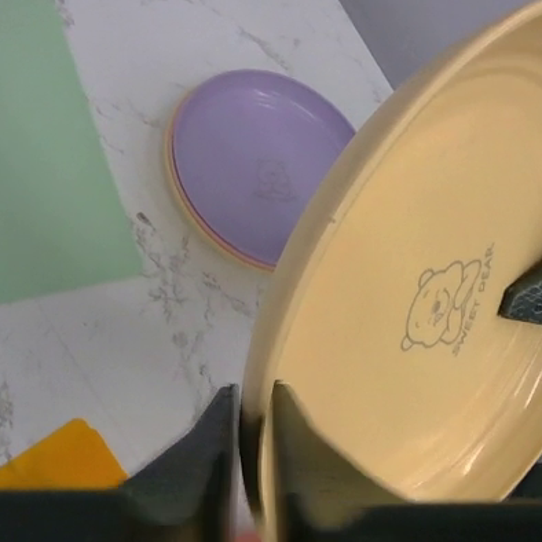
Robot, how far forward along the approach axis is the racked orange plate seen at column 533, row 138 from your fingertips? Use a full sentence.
Measured along the approach axis, the fingertips are short of the racked orange plate seen at column 533, row 138 by 7.9 centimetres.
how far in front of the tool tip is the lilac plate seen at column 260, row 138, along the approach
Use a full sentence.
In the gripper's forward direction, the gap from the tips to the lilac plate seen at column 260, row 138 measures 40.3 centimetres.
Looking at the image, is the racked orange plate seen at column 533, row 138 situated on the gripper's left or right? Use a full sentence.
To reach the racked orange plate seen at column 533, row 138, the hand has to go right.
